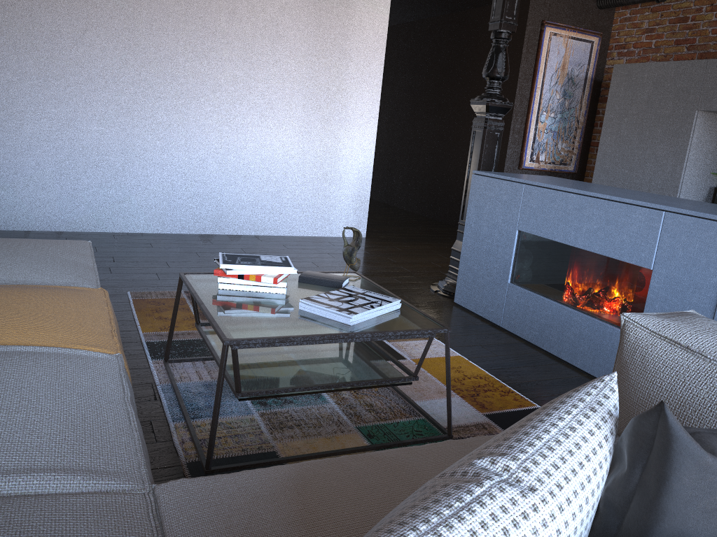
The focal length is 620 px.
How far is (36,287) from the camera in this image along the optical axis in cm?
211

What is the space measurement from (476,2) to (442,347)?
4.83m

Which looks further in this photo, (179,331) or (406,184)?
(406,184)

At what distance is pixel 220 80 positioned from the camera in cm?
503

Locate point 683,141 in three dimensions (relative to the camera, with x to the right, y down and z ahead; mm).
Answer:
(2618, -1058, 5009)

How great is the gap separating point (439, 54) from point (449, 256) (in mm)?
3269

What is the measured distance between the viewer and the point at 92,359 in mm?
1598

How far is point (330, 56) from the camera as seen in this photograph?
5353mm

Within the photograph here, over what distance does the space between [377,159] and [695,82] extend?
4735mm

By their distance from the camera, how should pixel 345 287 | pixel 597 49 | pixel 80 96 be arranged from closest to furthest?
pixel 345 287, pixel 80 96, pixel 597 49

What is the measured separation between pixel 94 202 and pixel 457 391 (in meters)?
3.53

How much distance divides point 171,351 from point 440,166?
5.41 metres

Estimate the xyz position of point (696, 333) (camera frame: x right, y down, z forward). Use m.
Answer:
(0.77, 0.14, 1.42)

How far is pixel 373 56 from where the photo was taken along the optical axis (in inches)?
217

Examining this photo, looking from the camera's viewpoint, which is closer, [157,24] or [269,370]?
[269,370]

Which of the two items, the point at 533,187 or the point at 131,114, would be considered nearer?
the point at 533,187

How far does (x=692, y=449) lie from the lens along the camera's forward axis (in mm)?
634

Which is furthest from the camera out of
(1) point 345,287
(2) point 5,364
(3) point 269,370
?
(1) point 345,287

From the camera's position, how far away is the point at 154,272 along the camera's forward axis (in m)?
3.92

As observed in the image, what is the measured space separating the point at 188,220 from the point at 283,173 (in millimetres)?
919

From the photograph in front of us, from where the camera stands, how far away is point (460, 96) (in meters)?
7.11

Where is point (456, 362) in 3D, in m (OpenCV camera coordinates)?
(0.46, 0.42, 2.89)

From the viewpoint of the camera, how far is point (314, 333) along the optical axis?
6.18 feet
